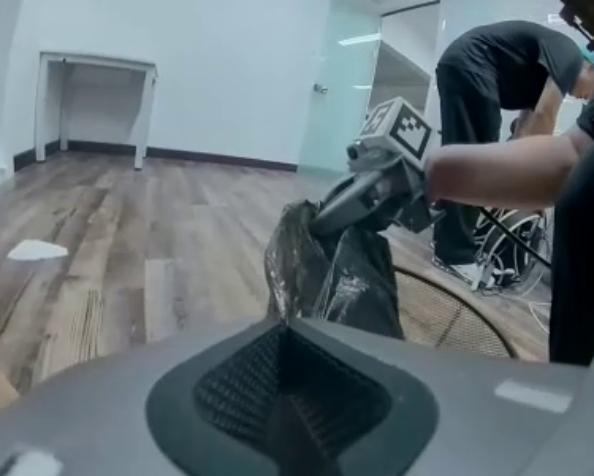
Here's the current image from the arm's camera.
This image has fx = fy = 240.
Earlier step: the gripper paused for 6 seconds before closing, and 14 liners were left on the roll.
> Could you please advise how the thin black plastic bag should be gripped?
Gently, to avoid tearing it
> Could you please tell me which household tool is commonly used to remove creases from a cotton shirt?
A clothes iron
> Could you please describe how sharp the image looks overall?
The image looks rather soft and slightly blurry, without much fine detail.
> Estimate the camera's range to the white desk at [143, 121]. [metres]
1.33 m
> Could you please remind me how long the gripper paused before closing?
The gripper paused for 6 seconds before closing.
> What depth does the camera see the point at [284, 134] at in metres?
2.47 m
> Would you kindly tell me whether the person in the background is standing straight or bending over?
Bending over
